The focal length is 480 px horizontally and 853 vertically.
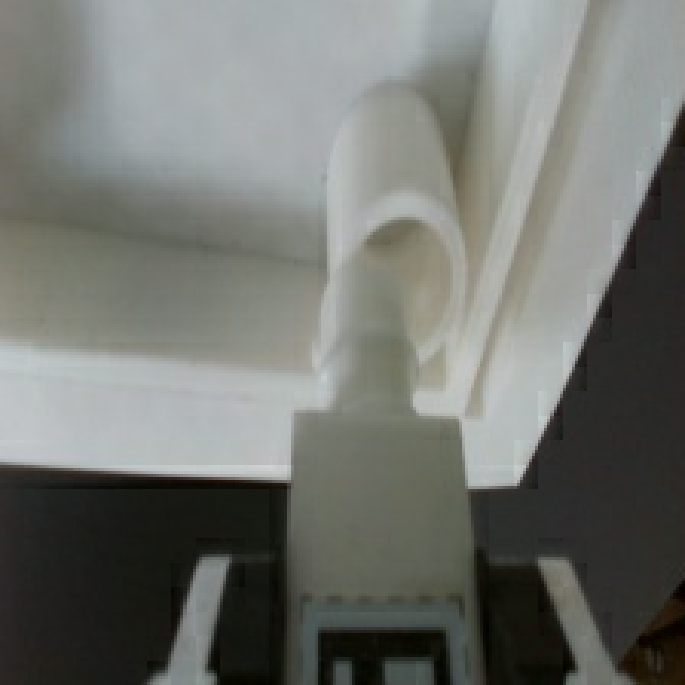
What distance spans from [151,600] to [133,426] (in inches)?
4.07

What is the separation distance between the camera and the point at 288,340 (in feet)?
0.432

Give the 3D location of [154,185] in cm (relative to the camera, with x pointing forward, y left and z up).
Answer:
(12.9, 5.1, 2.3)

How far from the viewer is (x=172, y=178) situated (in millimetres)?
128

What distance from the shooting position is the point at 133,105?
120 millimetres

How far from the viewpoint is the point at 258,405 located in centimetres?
13.5

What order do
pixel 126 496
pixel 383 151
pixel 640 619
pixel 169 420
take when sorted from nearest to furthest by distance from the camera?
pixel 383 151 < pixel 169 420 < pixel 126 496 < pixel 640 619

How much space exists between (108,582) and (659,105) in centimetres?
21.9

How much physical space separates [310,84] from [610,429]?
0.145 meters

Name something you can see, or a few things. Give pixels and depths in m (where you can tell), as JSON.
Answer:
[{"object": "leg", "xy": [383, 521]}, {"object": "round socket", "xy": [399, 200], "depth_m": 0.104}]

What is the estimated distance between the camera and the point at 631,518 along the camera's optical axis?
0.721 ft

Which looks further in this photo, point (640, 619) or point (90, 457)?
point (640, 619)

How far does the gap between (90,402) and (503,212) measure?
0.361 feet

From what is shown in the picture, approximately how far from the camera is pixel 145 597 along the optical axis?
0.714ft

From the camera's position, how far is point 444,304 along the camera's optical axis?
0.116 m

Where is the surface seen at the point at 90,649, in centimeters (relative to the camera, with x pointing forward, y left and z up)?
(23.4, 12.4, -8.5)

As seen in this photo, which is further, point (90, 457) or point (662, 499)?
point (662, 499)

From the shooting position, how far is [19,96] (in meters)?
0.117
